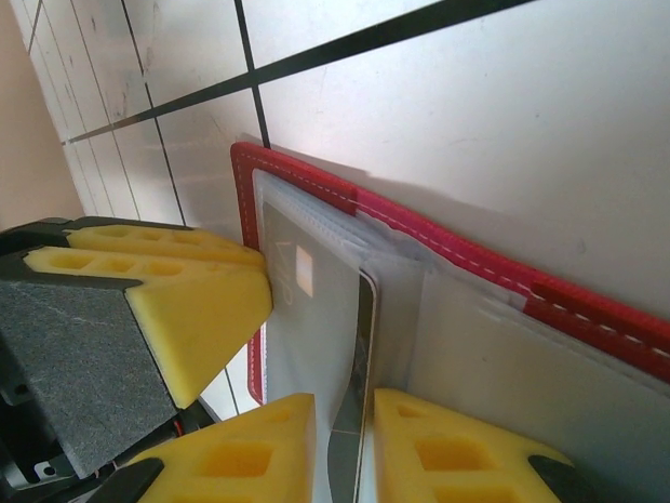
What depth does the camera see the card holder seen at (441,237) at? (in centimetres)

7.8 cm

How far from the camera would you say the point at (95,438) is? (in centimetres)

10.8 cm

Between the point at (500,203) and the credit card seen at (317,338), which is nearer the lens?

The point at (500,203)

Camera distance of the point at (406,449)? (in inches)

2.6 in

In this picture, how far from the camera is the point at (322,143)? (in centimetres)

10.1 cm

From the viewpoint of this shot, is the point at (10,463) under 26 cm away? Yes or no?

Yes

